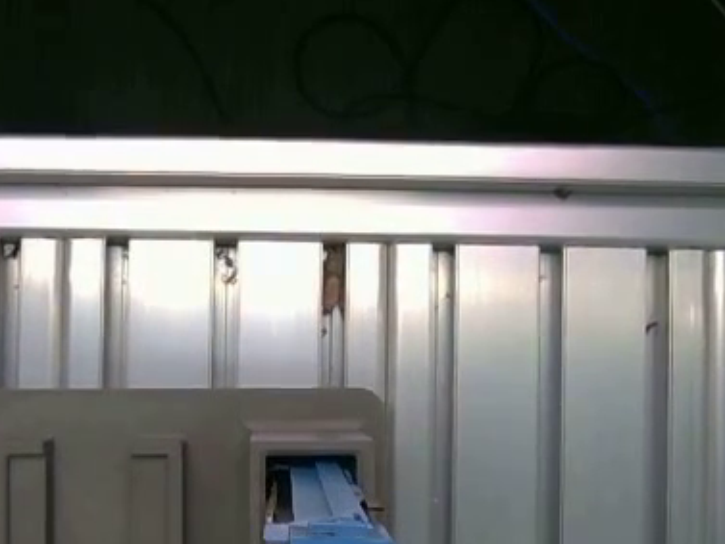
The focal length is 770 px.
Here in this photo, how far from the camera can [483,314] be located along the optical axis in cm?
29.0

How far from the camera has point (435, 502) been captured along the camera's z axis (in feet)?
0.914

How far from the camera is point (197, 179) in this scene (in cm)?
28.2

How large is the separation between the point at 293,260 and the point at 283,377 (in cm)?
4.4

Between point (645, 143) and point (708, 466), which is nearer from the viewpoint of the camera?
point (708, 466)

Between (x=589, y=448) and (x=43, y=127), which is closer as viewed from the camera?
(x=589, y=448)

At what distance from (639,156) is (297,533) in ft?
0.712

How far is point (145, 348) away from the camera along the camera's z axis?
0.272 meters

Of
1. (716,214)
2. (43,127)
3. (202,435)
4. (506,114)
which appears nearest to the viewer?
(202,435)

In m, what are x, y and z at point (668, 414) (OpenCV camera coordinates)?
(0.114, 0.054, 0.294)

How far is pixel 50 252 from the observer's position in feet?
0.897

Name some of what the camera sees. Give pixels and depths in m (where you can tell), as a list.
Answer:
- grey rack [70,452]: 0.254 m
- bench [625,452]: 0.290 m
- disk [327,512]

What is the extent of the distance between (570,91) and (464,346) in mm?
999

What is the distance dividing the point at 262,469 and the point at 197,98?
991 millimetres

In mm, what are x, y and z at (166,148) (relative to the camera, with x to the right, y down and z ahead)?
(-73, -45, 281)

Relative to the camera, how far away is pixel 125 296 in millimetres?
276

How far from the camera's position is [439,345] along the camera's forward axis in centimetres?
28.8

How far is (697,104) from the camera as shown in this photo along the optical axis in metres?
1.226
